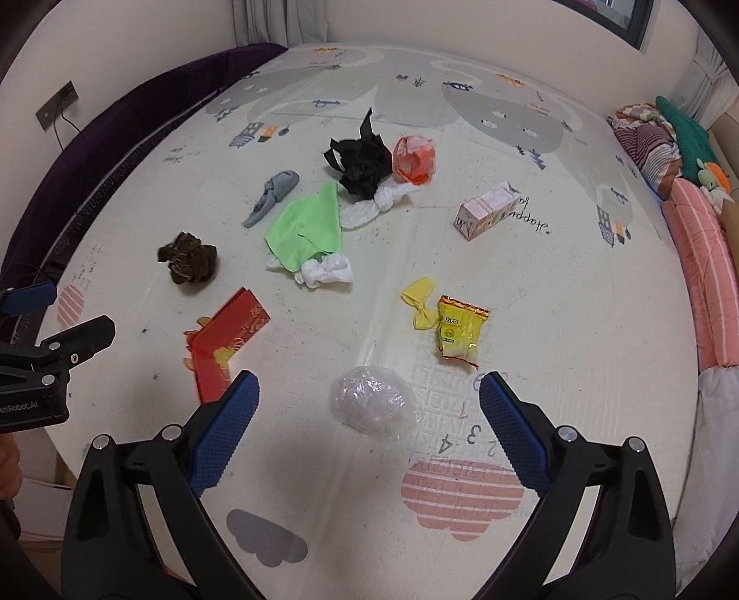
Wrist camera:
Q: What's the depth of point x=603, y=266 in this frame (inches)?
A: The depth is 15.3 inches.
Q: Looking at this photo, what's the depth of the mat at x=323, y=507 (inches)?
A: About 9.7 inches.
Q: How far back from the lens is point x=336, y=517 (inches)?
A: 9.5 inches from the camera.
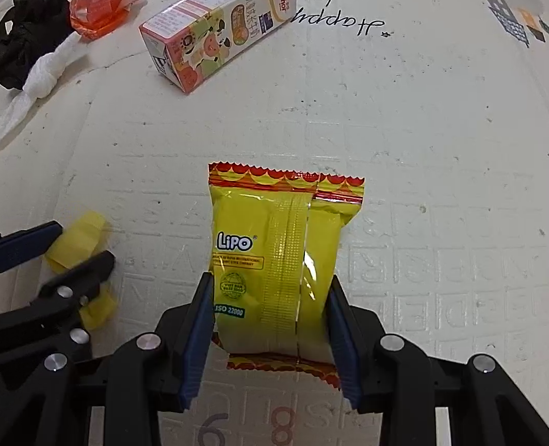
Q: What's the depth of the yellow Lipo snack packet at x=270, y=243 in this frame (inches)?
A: The depth is 4.4 inches.
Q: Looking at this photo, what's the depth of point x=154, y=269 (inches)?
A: About 6.2 inches.
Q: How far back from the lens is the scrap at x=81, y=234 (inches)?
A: 6.2 inches from the camera.
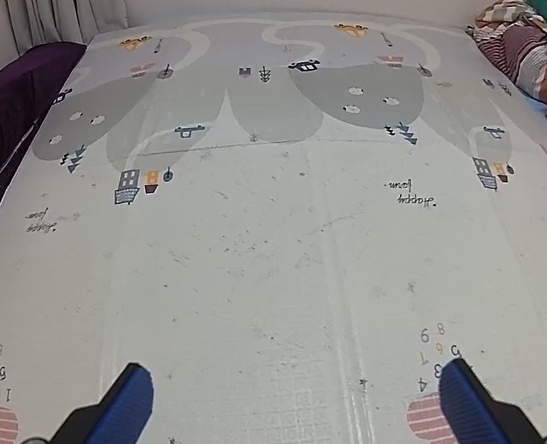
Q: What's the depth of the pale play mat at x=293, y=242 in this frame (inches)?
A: The depth is 28.3 inches.
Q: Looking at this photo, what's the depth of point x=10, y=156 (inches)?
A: About 36.0 inches.
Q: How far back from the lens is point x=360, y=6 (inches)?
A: 55.9 inches from the camera.
